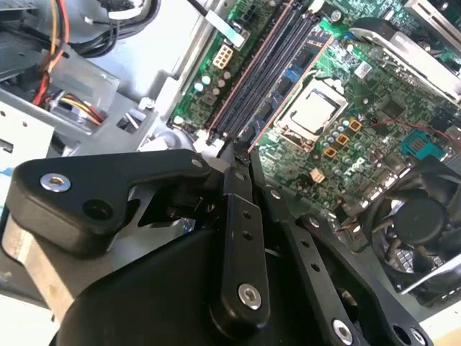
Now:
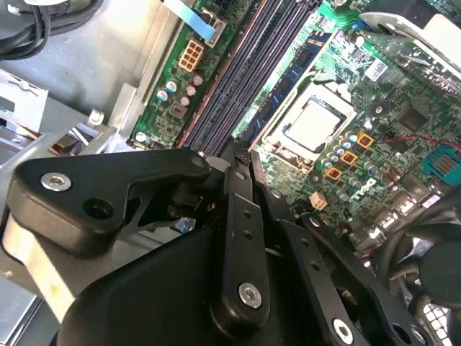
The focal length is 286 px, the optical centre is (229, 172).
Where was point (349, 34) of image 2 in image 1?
[342, 42]
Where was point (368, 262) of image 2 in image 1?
[358, 227]
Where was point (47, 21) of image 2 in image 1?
[118, 29]
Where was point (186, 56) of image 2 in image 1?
[219, 57]
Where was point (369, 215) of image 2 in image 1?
[359, 189]
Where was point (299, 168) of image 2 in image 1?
[302, 147]
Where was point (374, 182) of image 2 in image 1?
[363, 160]
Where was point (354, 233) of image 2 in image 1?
[347, 204]
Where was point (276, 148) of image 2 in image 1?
[284, 130]
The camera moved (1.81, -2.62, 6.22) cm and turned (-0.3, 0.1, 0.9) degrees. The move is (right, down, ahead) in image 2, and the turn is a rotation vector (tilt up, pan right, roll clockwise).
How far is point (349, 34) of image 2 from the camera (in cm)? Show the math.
Same point in image 1: (342, 42)
Lens distortion: small
With the camera's turn undone = (342, 42) rotated by (0.3, -0.1, -0.9) degrees = (340, 39)
Disparity in x = 340 - 349 = -9 px, too small to triangulate
Depth by eye ≈ 19.3 cm
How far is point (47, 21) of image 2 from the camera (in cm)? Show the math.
Same point in image 1: (118, 29)
Lens distortion: small
With the camera's turn undone = (118, 29) rotated by (0.3, -0.1, -0.9) degrees = (115, 29)
Disparity in x = 115 - 47 = 68 px
Pixels from centre = 115 - 229 = -114 px
Depth = (focal length × move right - pixels from centre × move ahead) / disparity = (286 × 1.81 - (-114) × 6.22) / 68 = (517.66 - (-709.08)) / 68 = 1226.74 / 68 = 18.0 cm
